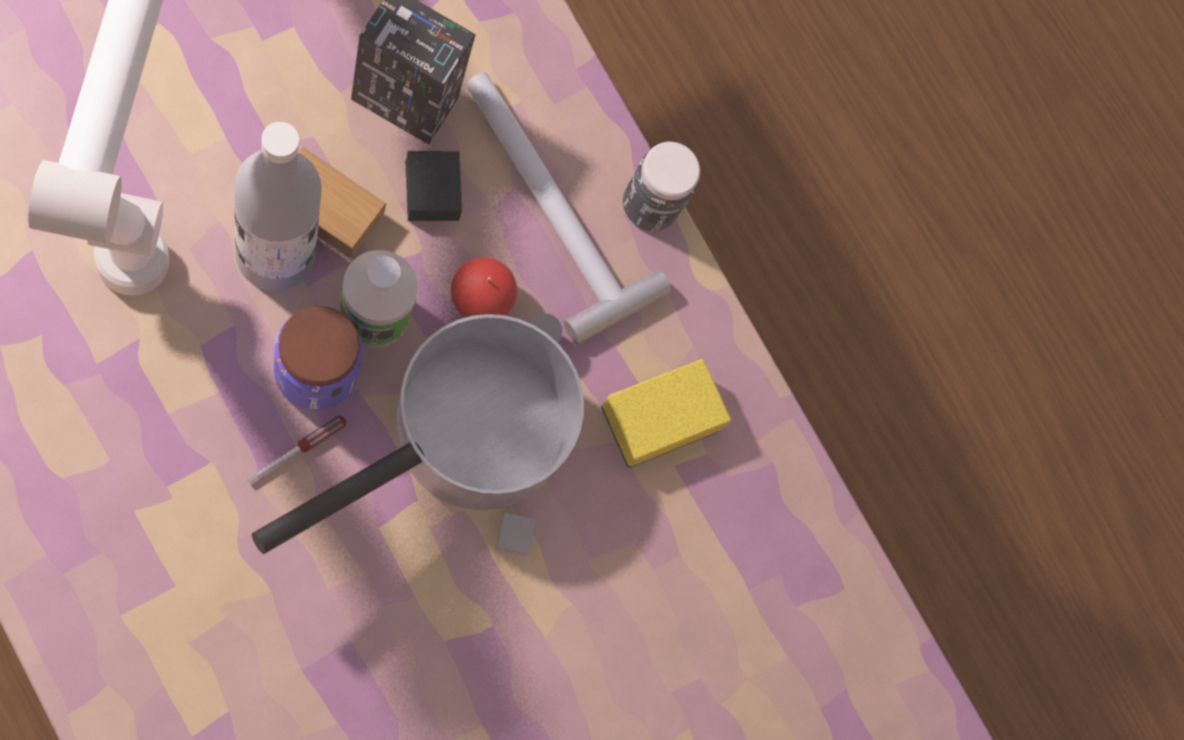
What distance is the jar located at (317, 357) from the camera at?
(1) 110 centimeters (2) 71 centimeters (3) 171 centimeters (4) 45 centimeters
=> 3
How far is the hammer located at (566, 225) located from the jar located at (317, 357)?
(1) 30 centimeters (2) 56 centimeters (3) 16 centimeters (4) 103 centimeters
=> 1
Does the gap between the lens and the bottle located at (378, 297) exceed 300 centimeters?
(1) No (2) Yes
=> 1
The surface at (259, 18) is how far from the bottle located at (378, 297)?
(1) 76 centimeters (2) 36 centimeters
=> 2
I need to know if the hammer located at (566, 225) is closer than 400 centimeters to the camera.
(1) No (2) Yes
=> 2
From the camera, how far is the surface at (797, 498)?
(1) 186 centimeters (2) 375 centimeters
=> 1
